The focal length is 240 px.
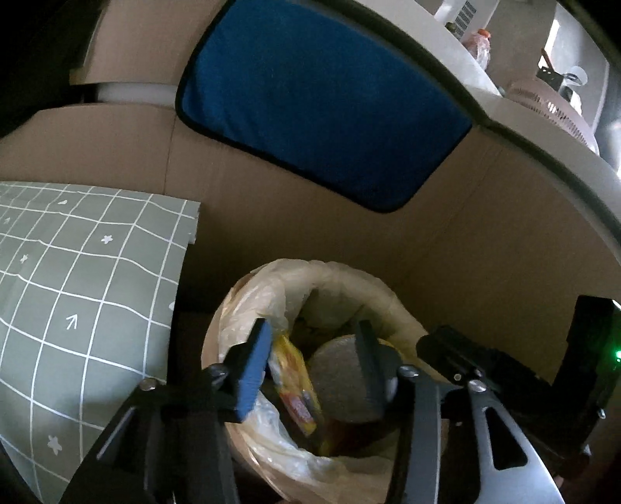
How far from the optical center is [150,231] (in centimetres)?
21.5

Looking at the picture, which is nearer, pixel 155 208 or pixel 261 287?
pixel 261 287

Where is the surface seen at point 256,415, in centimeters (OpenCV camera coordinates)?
(-3.1, 8.7, 11.3)

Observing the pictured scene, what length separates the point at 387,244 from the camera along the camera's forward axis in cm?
42.9

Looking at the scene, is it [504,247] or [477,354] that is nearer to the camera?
[477,354]

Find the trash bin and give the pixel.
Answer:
[392,299]

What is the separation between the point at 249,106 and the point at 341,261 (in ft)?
1.008

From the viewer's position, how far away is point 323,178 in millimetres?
308

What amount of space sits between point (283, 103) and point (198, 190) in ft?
0.505

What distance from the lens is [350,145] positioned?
0.908 ft

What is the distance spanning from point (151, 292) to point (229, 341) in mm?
100

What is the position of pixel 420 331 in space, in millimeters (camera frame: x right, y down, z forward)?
(127, 82, 249)

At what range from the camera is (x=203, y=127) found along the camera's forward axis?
0.707 ft

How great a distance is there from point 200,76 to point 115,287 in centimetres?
22.0

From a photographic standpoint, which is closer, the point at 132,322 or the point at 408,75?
the point at 132,322

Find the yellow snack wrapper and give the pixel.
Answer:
(295, 392)

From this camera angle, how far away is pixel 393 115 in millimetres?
254

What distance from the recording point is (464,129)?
11.08 inches

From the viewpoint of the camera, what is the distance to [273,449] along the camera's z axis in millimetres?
100

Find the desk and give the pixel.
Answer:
[78, 279]
